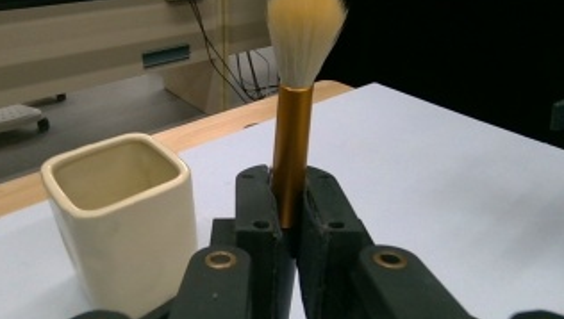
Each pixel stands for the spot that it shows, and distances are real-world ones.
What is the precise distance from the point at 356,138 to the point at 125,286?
1.206 feet

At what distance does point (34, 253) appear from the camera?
0.315m

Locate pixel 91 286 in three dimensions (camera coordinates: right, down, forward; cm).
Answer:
(-12.4, 8.2, 23.7)

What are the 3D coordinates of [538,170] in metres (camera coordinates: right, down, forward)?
(0.299, 0.013, 0.484)

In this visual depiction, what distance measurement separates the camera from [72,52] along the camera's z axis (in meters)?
1.289

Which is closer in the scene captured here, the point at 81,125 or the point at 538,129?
the point at 538,129

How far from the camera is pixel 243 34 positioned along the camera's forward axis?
175.5 centimetres

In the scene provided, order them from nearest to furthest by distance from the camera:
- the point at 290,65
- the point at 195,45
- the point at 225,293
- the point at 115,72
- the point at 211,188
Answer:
1. the point at 225,293
2. the point at 290,65
3. the point at 211,188
4. the point at 115,72
5. the point at 195,45

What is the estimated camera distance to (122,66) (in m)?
1.436

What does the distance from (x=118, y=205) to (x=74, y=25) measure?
1295 mm

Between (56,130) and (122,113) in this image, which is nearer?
(56,130)

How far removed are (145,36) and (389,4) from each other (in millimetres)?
877

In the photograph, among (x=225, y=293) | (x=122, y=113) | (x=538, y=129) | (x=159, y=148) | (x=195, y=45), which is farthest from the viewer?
(x=122, y=113)

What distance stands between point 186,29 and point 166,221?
1.452 m

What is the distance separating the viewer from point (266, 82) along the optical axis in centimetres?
215.3

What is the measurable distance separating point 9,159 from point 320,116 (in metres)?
1.495

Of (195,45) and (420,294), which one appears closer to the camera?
(420,294)

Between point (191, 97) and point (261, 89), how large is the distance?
37.4 cm

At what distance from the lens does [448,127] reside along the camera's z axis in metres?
0.572

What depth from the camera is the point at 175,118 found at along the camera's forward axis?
6.214 ft

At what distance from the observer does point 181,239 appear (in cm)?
26.0

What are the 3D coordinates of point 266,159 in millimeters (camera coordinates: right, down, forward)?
(-19, 0, 470)

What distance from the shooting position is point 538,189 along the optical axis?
1.475ft
